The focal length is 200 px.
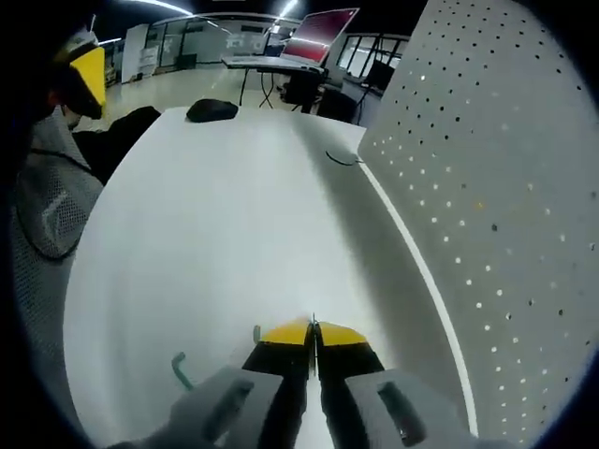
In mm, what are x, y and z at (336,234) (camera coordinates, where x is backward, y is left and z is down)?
(-199, -25, 5)

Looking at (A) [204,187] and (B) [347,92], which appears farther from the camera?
(B) [347,92]

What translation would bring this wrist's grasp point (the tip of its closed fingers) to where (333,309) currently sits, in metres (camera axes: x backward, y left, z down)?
(-0.019, -0.006, 0.007)

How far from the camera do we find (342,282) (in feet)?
0.539

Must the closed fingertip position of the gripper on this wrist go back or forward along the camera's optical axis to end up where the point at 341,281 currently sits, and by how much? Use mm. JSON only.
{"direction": "forward", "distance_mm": 38}

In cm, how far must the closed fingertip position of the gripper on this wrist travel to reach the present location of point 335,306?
2.3

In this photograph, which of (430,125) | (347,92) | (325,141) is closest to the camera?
(430,125)

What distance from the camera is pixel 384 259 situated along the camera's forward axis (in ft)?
0.644

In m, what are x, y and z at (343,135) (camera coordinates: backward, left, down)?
(-0.390, -0.071, -0.204)

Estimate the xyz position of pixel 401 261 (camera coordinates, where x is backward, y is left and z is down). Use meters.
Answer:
(-0.202, -0.100, 0.035)

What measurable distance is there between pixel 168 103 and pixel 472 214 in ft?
12.267

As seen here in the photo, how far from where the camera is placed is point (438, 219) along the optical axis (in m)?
0.180

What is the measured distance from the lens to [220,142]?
9.80 inches

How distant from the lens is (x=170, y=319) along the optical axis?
0.332ft

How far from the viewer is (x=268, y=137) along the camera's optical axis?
0.954 feet

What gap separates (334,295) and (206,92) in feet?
13.358

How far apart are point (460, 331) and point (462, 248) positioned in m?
0.087

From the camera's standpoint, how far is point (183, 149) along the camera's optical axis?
0.715 ft

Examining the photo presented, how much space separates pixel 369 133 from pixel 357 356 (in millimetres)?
311

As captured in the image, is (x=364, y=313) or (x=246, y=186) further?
(x=246, y=186)

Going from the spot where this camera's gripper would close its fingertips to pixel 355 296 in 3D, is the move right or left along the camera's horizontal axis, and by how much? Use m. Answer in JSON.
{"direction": "right", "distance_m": 0.026}

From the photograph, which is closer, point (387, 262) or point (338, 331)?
point (338, 331)

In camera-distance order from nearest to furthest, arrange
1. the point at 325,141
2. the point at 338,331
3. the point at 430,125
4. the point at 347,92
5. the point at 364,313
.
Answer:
1. the point at 338,331
2. the point at 364,313
3. the point at 430,125
4. the point at 325,141
5. the point at 347,92

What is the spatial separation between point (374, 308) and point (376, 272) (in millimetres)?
38

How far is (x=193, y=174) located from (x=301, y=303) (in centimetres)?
18.3

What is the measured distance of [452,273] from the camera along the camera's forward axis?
16.1 centimetres

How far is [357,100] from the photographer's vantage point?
2036mm
